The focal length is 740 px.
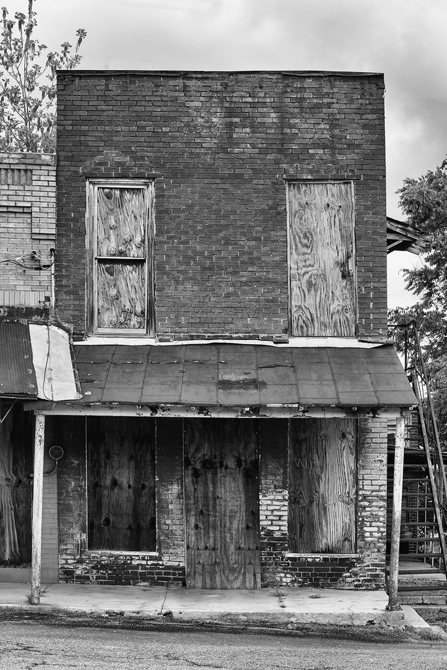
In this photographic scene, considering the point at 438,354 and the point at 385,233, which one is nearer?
the point at 385,233

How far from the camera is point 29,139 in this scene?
21734mm

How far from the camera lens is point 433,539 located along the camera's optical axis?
10.3 metres

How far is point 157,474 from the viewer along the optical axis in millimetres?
10117

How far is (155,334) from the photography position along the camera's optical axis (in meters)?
10.3

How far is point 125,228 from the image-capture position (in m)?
10.5

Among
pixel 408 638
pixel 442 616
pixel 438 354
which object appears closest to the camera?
pixel 408 638

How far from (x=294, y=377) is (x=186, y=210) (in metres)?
2.84

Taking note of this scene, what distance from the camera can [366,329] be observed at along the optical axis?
407 inches

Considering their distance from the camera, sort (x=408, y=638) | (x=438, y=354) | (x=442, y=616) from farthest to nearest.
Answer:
(x=438, y=354) > (x=442, y=616) > (x=408, y=638)

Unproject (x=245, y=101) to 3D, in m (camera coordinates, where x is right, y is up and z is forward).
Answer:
(0.30, 3.30, 10.51)

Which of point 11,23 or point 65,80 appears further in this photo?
point 11,23

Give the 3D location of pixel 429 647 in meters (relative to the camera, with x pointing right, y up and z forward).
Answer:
(2.28, -3.45, 8.22)

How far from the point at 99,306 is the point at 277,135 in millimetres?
3486

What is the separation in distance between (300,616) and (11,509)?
4.15 meters

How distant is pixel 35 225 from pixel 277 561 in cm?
563

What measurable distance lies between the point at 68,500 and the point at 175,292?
3.19 m

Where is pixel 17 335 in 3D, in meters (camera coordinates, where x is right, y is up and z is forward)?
(-2.60, 0.00, 9.38)

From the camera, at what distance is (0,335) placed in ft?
30.5

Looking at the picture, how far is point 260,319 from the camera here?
33.8 feet

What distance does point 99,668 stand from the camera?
6570mm

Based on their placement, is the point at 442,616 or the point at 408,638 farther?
the point at 442,616

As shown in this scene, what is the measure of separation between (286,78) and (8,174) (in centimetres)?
414
